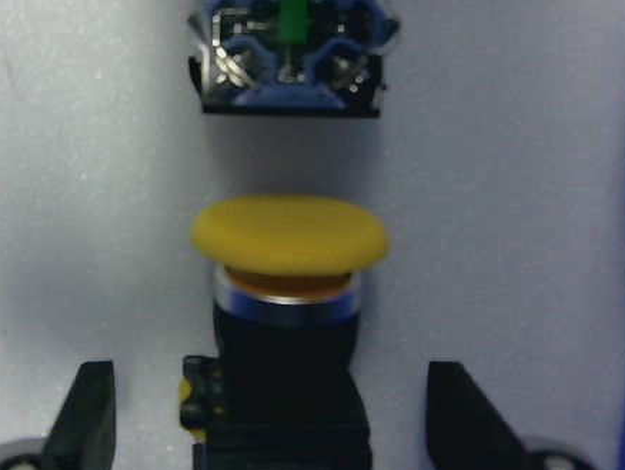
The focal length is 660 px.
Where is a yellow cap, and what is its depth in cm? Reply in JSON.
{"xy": [257, 233], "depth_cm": 12.5}
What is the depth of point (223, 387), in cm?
13.1
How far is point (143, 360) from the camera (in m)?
0.156
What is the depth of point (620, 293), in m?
0.155
